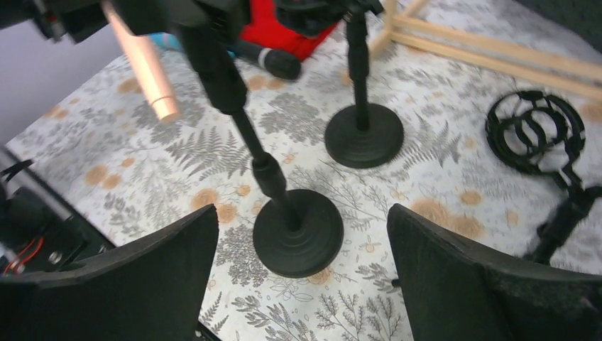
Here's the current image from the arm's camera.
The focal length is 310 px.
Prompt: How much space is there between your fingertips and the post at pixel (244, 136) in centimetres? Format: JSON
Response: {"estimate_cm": 9.1}

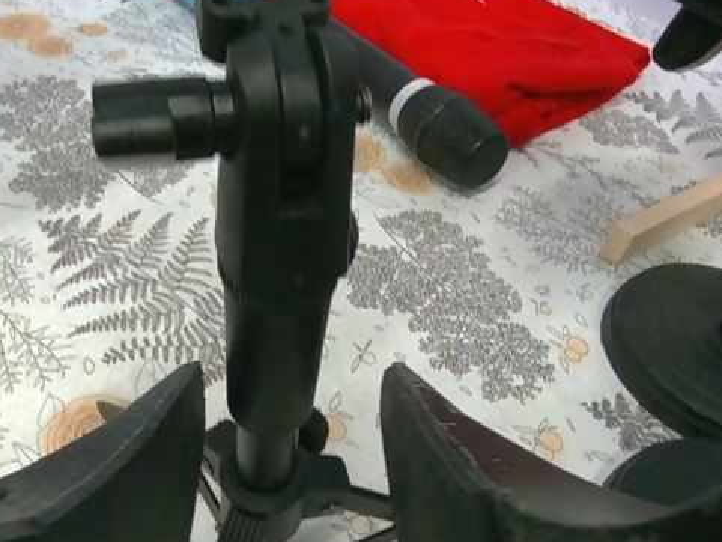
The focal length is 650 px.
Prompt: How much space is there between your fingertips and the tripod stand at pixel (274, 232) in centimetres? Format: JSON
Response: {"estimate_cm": 6.3}

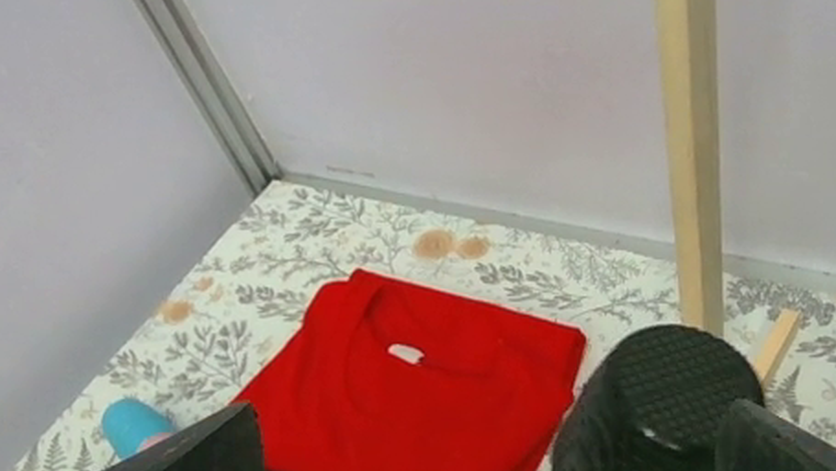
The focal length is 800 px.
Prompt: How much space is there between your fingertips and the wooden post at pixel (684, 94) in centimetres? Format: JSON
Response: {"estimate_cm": 18.6}

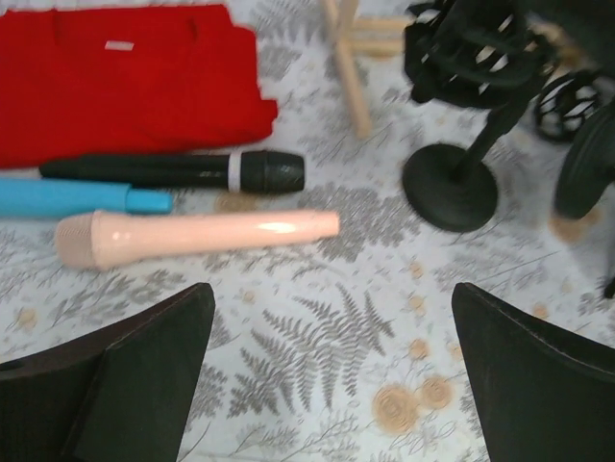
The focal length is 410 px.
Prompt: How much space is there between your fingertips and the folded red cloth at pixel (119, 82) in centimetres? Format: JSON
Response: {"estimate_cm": 37.7}

